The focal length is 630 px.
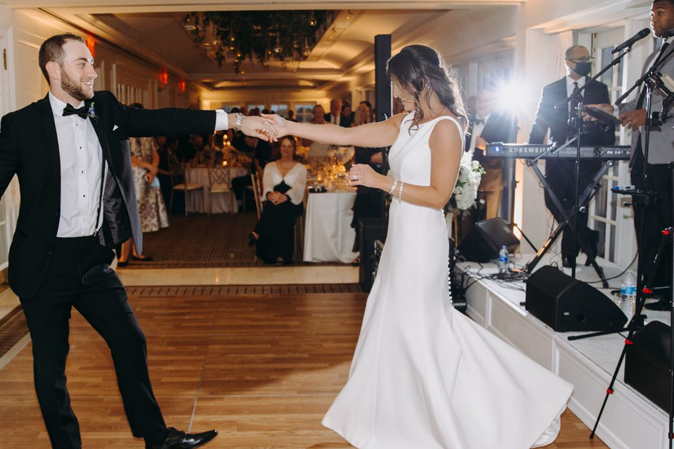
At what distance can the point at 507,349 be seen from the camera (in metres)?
2.99

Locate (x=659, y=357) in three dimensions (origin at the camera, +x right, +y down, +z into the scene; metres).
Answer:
(1.34, 0.55, 2.79)

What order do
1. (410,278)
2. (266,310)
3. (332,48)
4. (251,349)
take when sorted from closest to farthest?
(410,278), (251,349), (266,310), (332,48)

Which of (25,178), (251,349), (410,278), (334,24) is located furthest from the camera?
(334,24)

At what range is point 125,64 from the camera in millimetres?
11035

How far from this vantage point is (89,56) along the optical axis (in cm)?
243

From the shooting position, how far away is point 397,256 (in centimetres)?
285

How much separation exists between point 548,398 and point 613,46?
3.89m

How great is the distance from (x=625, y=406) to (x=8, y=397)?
3.19 m

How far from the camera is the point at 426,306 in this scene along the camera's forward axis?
284 cm

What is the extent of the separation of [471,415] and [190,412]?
147cm

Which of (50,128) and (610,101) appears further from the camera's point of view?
(610,101)

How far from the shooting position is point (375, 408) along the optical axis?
294 cm

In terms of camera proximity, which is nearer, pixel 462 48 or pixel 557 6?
pixel 557 6

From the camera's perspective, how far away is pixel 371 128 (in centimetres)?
299

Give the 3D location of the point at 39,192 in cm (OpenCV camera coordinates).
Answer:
(-117, -12, 238)

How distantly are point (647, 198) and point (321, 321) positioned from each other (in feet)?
8.17

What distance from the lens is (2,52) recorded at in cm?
572

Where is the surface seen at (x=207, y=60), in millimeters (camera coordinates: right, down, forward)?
(-3597, -4565, 16929)

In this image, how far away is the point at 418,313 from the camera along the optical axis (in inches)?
111

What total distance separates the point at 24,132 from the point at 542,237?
204 inches

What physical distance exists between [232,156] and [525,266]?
7067 mm

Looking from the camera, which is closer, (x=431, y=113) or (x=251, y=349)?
(x=431, y=113)
